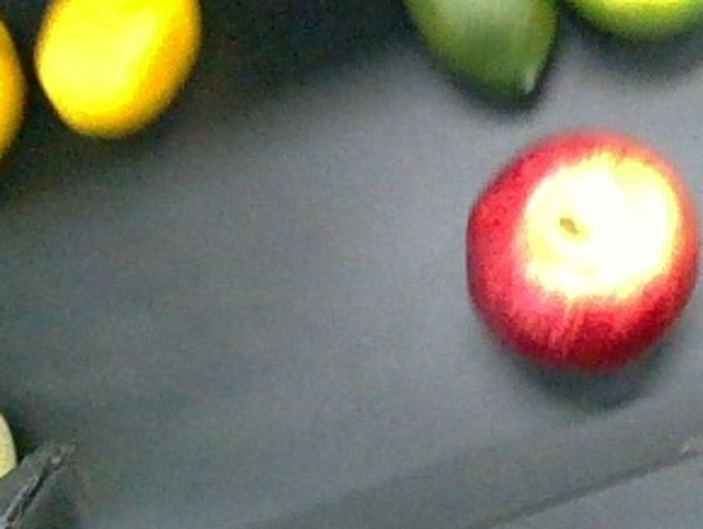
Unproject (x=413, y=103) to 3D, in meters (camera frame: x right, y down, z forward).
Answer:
(0.026, -0.066, 0.394)

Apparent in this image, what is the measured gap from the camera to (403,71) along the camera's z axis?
399mm

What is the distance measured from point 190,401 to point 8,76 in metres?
0.165

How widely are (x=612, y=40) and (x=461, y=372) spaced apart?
143 mm

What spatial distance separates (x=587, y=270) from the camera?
31.0 cm

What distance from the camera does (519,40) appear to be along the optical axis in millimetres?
355

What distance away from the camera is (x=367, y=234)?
38.7 cm

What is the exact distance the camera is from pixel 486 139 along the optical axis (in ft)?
1.244

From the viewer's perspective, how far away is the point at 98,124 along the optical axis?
41.7 centimetres

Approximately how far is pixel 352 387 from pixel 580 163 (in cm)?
12.2

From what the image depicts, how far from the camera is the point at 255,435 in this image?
0.378 metres

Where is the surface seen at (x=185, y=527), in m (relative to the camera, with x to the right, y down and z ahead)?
(-0.063, 0.100, 0.371)

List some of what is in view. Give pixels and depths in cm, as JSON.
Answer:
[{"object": "lemon", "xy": [117, 40], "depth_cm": 40.1}, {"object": "glossy red apple", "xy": [583, 248], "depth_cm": 31.1}, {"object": "shelf", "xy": [241, 306], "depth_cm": 39.6}]

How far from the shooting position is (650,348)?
325mm

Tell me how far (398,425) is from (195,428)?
0.083m
